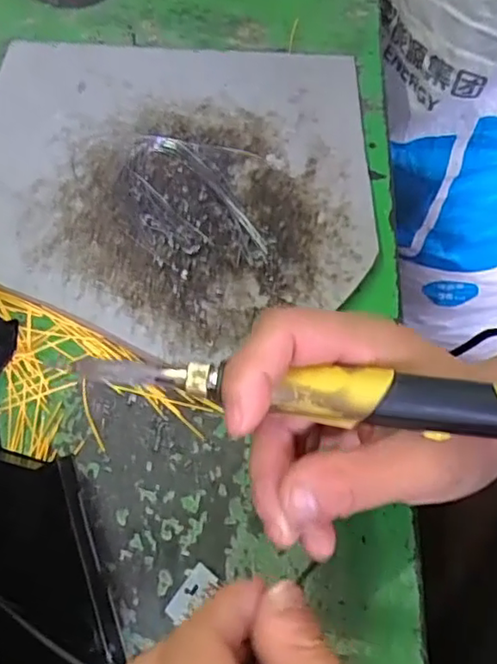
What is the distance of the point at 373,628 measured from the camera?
0.259 m

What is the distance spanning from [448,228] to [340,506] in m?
0.642

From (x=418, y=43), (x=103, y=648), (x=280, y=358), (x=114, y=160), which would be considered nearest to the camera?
(x=280, y=358)

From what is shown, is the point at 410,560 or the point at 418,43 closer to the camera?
the point at 410,560

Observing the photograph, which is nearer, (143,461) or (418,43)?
(143,461)

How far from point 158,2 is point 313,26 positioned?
134 mm

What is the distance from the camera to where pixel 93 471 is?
11.45 inches

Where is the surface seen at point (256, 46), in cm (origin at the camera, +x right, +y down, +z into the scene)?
(0.6, -22.4, 48.0)

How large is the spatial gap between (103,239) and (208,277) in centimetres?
6.9

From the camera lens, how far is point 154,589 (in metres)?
0.264

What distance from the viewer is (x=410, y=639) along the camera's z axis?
258 mm

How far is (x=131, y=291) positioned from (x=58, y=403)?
73 mm

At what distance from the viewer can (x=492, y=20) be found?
0.510 m

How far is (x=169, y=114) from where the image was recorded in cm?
41.4

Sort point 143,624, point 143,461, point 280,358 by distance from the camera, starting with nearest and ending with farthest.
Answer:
point 280,358, point 143,624, point 143,461

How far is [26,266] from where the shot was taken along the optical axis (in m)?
0.339

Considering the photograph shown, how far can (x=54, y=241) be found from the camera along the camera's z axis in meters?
0.354

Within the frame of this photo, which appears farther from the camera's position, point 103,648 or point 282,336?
point 103,648

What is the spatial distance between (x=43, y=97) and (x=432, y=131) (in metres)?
0.416

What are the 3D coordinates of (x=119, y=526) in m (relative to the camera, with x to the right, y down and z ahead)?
(-0.059, 0.089, 0.277)

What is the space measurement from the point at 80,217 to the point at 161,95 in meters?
0.119

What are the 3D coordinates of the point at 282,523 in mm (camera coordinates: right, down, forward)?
(11, 65, 206)

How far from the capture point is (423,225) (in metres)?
0.778
